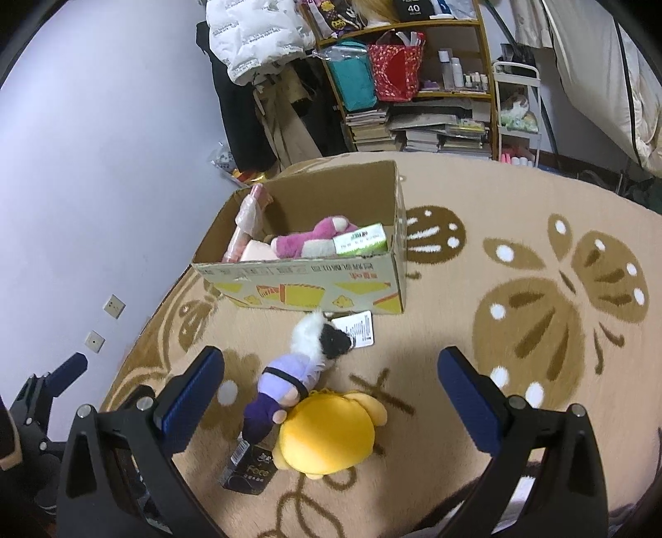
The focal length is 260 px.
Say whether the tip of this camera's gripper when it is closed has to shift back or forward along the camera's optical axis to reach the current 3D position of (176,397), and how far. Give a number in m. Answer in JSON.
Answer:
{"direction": "back", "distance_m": 0.061}

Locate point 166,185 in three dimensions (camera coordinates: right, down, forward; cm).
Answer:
(-77.8, -42.0, 96.9)

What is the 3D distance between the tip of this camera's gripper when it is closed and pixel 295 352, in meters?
0.13

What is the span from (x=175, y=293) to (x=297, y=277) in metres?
0.37

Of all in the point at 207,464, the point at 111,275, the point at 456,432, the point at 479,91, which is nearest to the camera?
the point at 456,432

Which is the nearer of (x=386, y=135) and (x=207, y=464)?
(x=207, y=464)

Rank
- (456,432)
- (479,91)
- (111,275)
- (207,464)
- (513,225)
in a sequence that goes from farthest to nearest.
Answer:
(111,275) > (479,91) > (513,225) > (207,464) > (456,432)

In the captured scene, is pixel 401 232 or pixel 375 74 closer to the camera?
pixel 401 232

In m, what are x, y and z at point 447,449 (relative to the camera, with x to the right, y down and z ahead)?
(0.108, 0.163, 0.178)

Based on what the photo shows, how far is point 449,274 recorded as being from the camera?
0.947 feet

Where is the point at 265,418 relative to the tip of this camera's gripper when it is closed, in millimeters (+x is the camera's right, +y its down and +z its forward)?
(-59, 90, 64)

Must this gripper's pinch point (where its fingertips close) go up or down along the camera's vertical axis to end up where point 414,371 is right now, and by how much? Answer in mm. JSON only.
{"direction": "down", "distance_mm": 62}

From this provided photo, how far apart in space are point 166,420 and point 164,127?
1.30m

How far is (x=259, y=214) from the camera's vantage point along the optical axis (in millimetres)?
324

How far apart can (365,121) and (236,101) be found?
0.58 metres

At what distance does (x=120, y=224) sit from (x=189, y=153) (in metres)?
0.48

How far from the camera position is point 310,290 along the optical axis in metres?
0.27

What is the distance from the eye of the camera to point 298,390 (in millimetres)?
212

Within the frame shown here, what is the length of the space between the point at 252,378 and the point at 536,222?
0.45 metres

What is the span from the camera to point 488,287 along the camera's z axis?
26.0 centimetres

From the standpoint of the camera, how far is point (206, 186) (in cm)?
114.8

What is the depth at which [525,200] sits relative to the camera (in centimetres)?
31.6

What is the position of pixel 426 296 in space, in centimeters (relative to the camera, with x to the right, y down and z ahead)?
(11.1, 2.5, 28.3)

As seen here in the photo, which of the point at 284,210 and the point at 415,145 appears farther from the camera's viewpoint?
the point at 415,145

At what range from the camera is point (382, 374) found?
24.7 centimetres

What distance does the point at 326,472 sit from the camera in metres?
0.17

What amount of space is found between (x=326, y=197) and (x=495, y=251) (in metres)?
0.24
